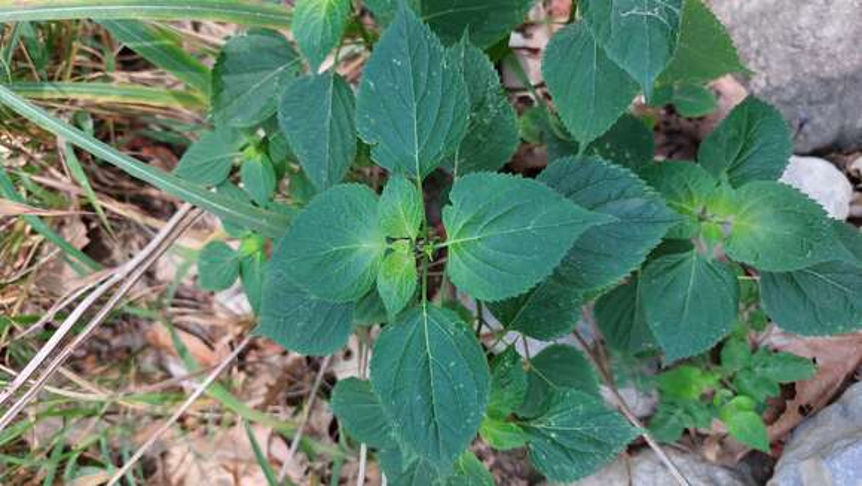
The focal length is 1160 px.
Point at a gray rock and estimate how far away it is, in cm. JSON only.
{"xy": [821, 185], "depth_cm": 60.5}
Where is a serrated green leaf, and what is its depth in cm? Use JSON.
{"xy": [410, 100], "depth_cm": 47.0}
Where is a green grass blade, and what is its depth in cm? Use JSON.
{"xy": [110, 94], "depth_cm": 60.6}
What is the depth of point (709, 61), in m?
0.52
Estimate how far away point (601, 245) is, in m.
0.48
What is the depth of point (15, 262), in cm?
65.4
